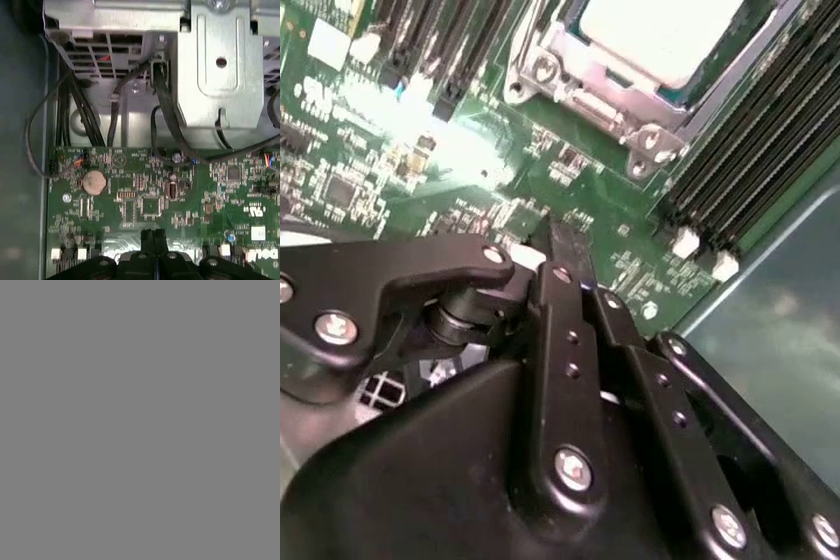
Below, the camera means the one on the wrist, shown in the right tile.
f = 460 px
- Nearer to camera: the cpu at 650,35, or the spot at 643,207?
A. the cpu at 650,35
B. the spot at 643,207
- A. the cpu at 650,35
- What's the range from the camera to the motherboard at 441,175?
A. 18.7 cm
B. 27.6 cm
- A. 18.7 cm
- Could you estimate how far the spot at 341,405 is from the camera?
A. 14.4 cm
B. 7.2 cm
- B. 7.2 cm
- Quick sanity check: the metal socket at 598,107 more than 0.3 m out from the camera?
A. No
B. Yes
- A. No
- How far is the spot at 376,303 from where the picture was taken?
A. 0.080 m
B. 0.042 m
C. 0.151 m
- A. 0.080 m
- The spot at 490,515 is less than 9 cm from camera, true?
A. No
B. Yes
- B. Yes
